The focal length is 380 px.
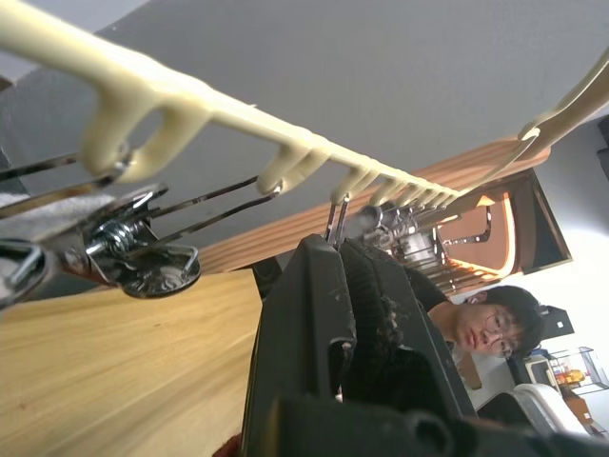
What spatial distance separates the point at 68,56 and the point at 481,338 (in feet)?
3.296

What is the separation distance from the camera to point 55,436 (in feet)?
0.866

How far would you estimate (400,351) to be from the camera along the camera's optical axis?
0.062 m

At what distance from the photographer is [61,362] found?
29.3 cm

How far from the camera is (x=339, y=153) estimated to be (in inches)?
3.71

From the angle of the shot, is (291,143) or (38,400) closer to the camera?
(291,143)

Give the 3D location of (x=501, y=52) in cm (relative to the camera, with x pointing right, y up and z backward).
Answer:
(25.3, 22.2, -47.2)

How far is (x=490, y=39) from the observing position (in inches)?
18.95

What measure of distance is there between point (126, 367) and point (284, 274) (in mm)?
326

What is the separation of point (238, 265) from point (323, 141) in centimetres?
49.7

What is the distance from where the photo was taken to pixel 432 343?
0.212 feet

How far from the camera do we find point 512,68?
1.524 feet

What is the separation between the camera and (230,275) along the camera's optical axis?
0.566 meters

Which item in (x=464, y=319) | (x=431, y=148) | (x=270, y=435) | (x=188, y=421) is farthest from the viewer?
(x=464, y=319)

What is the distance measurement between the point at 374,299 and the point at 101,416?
0.319m

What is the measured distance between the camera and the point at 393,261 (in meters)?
0.080

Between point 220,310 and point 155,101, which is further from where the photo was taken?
point 220,310

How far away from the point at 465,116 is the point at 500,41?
0.103 m

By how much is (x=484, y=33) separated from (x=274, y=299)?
54.6 centimetres

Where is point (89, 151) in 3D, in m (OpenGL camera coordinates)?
(-0.035, 0.012, -0.061)

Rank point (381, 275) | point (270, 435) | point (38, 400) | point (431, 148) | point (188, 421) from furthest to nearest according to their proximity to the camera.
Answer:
point (431, 148) > point (188, 421) > point (38, 400) > point (381, 275) > point (270, 435)

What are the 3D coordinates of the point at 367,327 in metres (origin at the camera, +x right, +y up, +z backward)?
(0.012, -0.018, -0.067)

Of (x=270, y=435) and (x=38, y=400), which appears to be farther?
(x=38, y=400)
